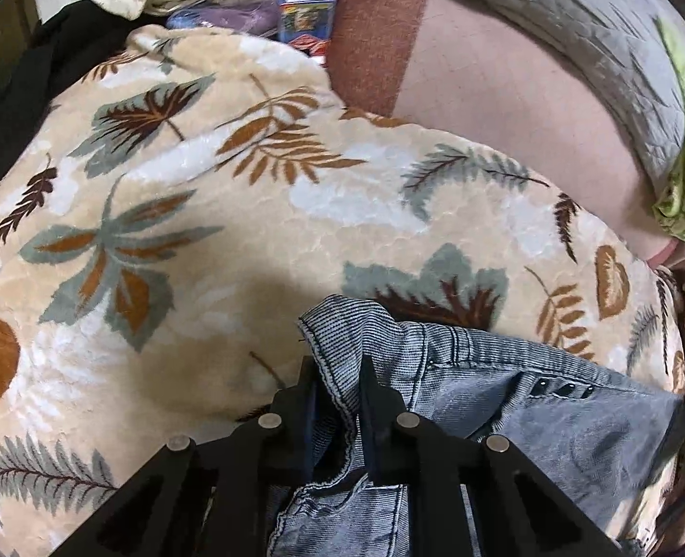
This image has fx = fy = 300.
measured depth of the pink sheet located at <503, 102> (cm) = 26.9
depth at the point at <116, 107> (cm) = 21.0
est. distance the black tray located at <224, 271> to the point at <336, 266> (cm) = not in the image
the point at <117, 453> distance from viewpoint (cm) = 12.2
